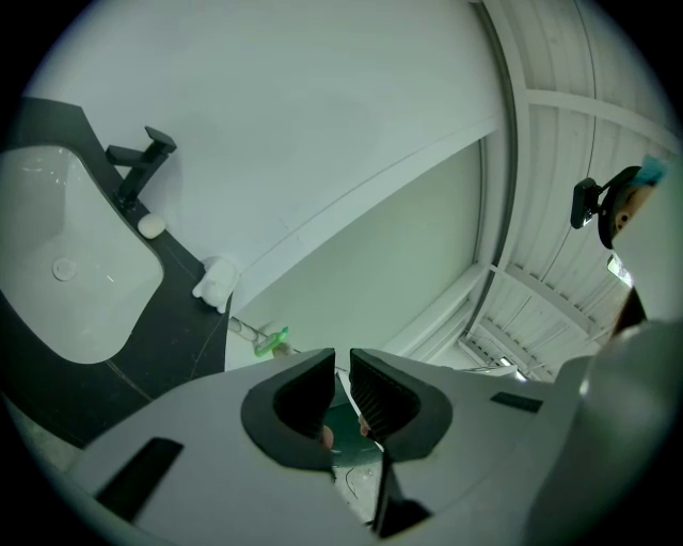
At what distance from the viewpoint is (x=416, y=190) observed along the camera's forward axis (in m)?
0.77

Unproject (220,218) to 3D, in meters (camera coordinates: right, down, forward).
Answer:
(-0.315, -0.139, 0.345)

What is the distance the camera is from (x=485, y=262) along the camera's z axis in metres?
1.65

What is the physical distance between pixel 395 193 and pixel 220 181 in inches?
27.85

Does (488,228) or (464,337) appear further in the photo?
(464,337)

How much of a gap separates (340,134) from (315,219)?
0.835 ft

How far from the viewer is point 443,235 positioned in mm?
1115

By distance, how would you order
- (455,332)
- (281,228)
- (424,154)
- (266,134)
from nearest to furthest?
(266,134) → (281,228) → (424,154) → (455,332)

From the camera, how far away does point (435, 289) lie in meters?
1.59

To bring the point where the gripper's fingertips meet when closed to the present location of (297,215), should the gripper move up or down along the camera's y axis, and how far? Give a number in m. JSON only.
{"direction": "up", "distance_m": 0.215}

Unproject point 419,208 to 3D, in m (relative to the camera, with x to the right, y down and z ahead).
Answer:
(0.448, -0.371, 0.849)

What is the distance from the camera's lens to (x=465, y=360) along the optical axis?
12.112 ft

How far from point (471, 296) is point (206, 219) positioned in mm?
3315

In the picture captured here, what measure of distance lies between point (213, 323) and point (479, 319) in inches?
156.61

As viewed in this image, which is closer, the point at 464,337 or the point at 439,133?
the point at 439,133

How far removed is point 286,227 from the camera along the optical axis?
44.2 cm

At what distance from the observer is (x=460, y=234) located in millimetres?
1243

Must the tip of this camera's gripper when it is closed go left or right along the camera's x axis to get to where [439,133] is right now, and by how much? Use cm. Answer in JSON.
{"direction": "right", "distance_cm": 38.0}

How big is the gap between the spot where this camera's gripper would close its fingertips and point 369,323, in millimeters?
1266

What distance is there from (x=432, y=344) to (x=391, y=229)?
238.3 centimetres

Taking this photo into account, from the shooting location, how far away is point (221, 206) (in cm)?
33.2

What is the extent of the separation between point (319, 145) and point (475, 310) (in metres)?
3.77

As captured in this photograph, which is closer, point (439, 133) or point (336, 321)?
point (439, 133)

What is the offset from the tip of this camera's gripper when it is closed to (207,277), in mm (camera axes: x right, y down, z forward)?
(-335, -39, 212)

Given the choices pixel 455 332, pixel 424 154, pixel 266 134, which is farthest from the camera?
pixel 455 332

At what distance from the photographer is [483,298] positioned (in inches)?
88.71

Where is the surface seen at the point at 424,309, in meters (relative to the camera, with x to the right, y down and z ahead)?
(0.942, 0.439, 1.726)
